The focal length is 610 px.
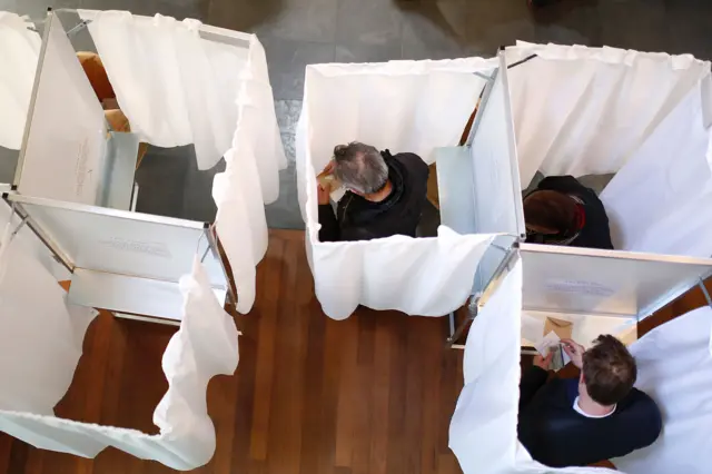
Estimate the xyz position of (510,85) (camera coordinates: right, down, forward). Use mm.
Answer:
(513, -505, 2041)

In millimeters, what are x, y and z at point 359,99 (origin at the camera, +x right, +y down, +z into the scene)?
(13, -459, 2047)

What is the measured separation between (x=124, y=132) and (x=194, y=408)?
120 cm

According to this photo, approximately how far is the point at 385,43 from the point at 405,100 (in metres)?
1.06

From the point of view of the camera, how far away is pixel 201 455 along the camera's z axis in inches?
75.9

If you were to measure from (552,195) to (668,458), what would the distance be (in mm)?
868

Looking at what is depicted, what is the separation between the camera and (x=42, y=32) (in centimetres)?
191

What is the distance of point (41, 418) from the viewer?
58.9 inches

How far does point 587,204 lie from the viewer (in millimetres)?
2131

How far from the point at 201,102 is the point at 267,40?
94 cm

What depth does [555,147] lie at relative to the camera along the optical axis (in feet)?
7.77

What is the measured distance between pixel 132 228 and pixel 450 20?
2.04m

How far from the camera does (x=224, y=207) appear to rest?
1.69 m

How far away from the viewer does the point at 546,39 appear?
305cm

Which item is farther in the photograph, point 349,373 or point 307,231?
point 349,373

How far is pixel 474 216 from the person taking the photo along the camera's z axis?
2.25 m

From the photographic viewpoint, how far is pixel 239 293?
2039 millimetres

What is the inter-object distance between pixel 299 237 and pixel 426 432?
955 millimetres

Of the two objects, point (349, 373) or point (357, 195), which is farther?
point (349, 373)

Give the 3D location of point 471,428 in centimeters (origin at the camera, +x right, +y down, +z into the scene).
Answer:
(35, 58, 184)

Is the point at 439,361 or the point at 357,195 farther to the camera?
the point at 439,361
